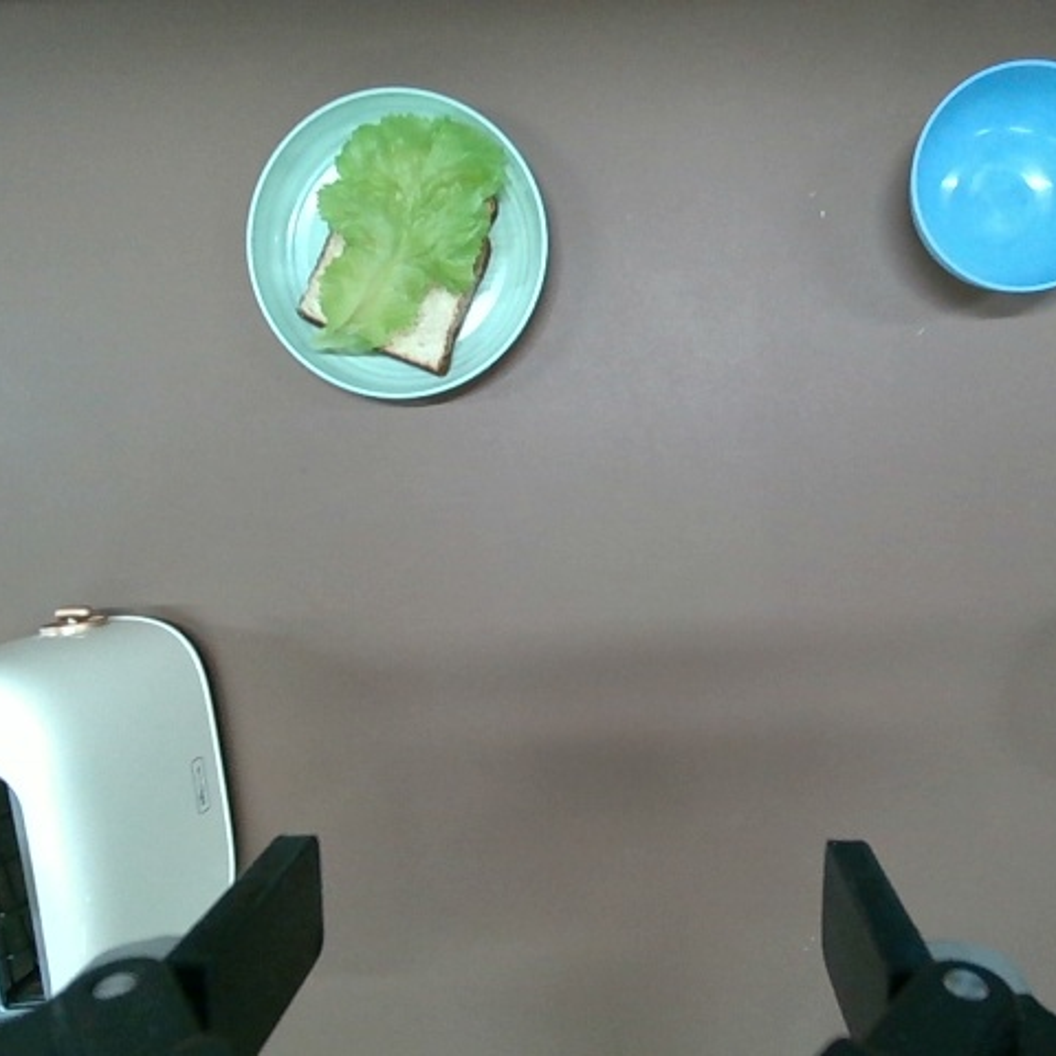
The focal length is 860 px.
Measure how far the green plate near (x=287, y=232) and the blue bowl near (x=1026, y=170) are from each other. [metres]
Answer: 0.488 metres
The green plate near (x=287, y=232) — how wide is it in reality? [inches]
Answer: 7.9 inches
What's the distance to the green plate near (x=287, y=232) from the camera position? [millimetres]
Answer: 571 millimetres
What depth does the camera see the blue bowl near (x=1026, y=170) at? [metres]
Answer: 0.546 metres
